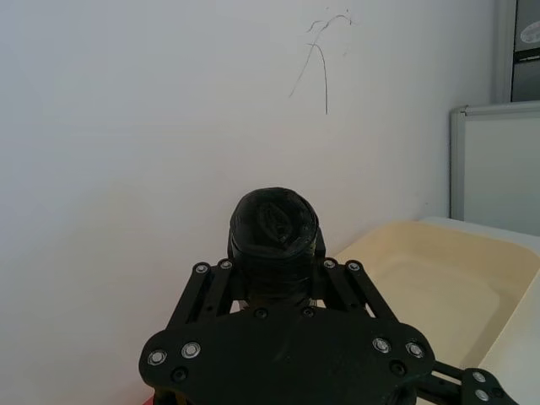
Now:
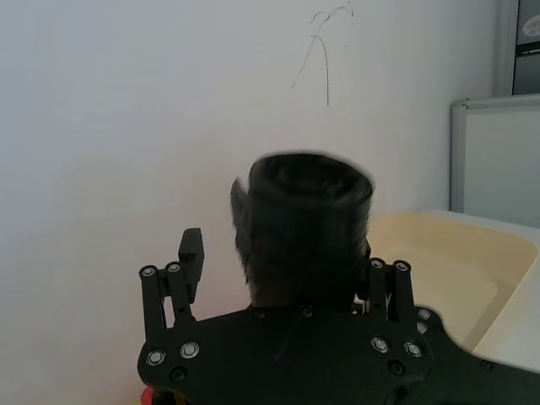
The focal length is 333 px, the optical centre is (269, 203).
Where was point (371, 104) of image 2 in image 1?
[370, 111]
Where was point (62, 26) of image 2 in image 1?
[56, 37]
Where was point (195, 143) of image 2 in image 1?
[192, 153]
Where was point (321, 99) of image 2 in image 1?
[319, 108]
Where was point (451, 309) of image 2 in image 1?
[453, 319]
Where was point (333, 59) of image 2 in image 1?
[332, 67]
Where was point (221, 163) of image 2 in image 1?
[219, 173]
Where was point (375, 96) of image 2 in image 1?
[373, 104]
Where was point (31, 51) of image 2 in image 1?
[25, 62]
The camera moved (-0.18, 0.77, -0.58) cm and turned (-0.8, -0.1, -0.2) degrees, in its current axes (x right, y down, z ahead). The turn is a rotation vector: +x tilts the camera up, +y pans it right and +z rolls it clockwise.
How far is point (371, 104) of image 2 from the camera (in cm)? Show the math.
Same point in image 1: (370, 111)
Lens distortion: small
Corrected for the turn = (370, 111) rotated by (0.8, 0.1, 0.2) degrees = (371, 106)
Parallax in y = 106 - 104 = 2 px, too small to triangulate
Depth by eye: about 68.8 cm
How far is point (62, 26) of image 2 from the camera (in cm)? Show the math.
Same point in image 1: (56, 37)
Lens distortion: small
Corrected for the turn = (56, 37) rotated by (0.8, 0.1, 0.2) degrees = (56, 31)
Parallax in x = 56 - 62 = -6 px, too small to triangulate
Depth by eye: about 32.0 cm
